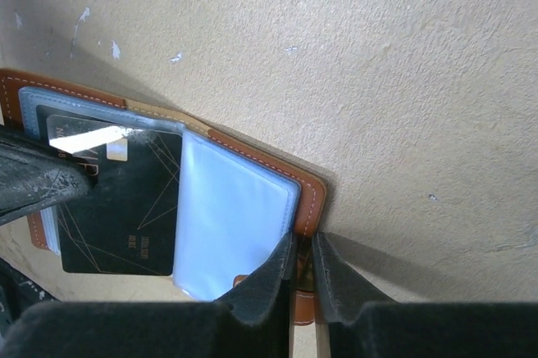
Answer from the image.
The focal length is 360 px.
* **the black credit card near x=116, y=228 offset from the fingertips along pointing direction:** 0.019 meters
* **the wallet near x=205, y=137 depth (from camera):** 0.153 meters
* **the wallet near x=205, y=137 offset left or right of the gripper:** left: 0.042 meters
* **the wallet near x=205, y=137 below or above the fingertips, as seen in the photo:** above
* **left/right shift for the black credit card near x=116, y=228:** left: 0.095 meters
